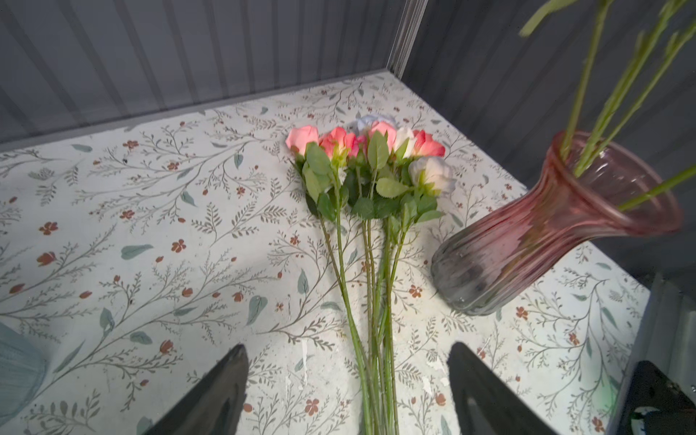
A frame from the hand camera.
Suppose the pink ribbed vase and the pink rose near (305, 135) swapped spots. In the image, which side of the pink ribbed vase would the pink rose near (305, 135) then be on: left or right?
Right

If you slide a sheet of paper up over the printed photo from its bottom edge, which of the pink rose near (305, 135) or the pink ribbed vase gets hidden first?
The pink ribbed vase

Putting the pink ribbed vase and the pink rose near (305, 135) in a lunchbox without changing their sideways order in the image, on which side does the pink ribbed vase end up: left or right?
Right

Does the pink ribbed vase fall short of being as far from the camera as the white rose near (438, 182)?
Yes

